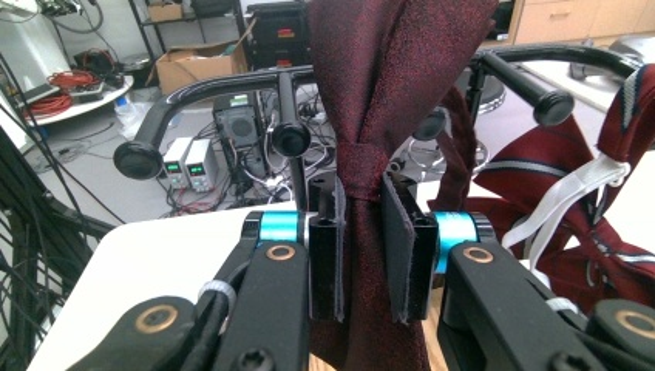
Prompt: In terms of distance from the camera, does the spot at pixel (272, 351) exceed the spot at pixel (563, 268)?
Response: No.

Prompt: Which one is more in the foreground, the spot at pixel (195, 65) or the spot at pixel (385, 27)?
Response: The spot at pixel (385, 27).

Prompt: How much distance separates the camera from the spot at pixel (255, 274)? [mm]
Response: 63mm.

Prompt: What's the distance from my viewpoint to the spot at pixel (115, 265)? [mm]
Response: 342mm.

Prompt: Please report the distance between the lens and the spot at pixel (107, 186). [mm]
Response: 1667mm.

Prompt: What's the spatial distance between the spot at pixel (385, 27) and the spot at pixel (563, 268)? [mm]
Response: 181mm.

